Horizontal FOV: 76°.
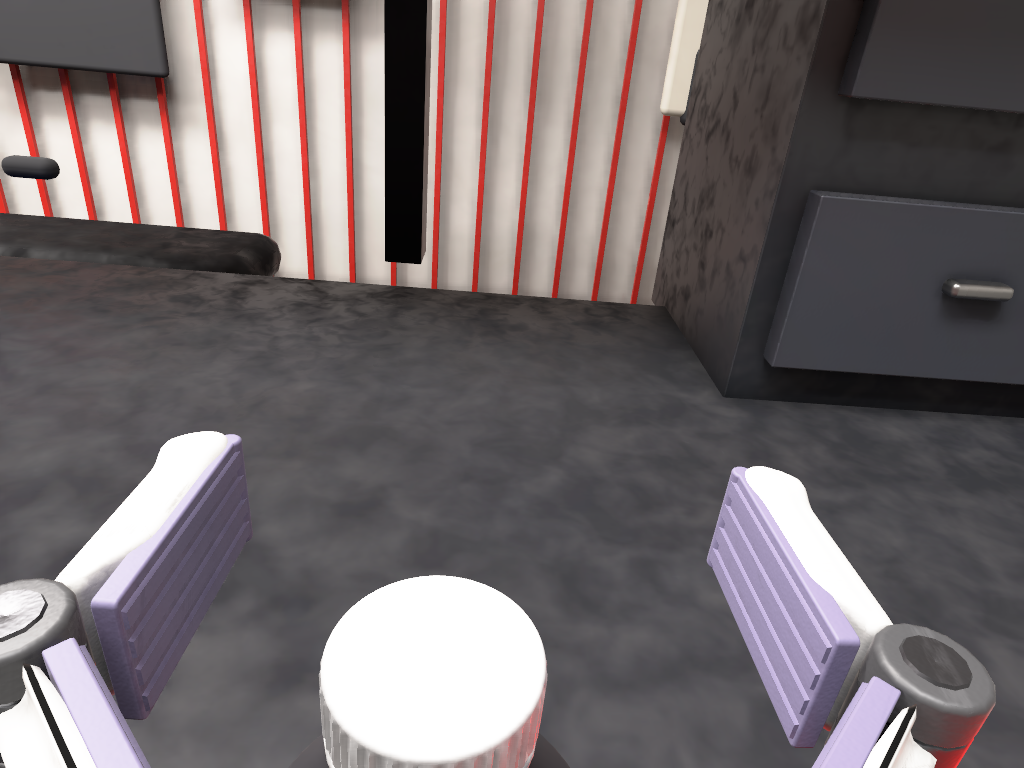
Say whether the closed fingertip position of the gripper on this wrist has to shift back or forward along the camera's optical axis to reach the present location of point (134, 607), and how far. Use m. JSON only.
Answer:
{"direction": "back", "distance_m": 0.044}

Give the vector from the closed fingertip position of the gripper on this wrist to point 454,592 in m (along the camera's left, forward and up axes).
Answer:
(0.006, -0.011, -0.016)

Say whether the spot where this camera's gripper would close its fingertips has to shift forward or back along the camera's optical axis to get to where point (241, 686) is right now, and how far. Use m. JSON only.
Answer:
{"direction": "forward", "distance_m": 0.212}

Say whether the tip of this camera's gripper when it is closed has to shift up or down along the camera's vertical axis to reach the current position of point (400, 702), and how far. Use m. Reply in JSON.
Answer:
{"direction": "down", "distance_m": 0.026}

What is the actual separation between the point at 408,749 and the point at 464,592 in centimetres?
3.2

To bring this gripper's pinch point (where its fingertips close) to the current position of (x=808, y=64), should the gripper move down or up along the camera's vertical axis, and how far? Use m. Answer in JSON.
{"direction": "up", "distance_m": 0.296}

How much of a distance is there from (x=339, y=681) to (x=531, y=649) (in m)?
0.032

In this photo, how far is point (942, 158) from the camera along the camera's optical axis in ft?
1.942

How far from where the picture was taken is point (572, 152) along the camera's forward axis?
2.362 m

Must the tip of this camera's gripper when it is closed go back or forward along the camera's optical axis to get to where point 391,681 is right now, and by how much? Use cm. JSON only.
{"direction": "back", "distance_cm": 2.9}

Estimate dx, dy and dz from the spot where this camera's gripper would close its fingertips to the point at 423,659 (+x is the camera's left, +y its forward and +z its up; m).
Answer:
(0.010, -0.025, -0.022)

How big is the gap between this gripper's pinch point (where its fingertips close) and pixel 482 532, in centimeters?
34.9

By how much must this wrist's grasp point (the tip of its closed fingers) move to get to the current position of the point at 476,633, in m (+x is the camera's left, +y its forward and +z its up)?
(0.001, -0.019, -0.020)

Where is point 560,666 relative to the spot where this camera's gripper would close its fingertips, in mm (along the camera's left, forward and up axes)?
(-33, 241, -139)

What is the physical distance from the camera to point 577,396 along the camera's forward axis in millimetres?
674

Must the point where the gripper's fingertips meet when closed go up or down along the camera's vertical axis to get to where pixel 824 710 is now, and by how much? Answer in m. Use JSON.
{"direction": "down", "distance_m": 0.026}

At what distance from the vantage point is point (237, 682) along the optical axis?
34.9cm

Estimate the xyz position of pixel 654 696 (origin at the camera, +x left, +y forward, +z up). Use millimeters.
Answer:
(-79, 363, -173)

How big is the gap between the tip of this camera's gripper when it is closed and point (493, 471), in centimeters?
41.1

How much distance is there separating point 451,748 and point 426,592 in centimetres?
3.1
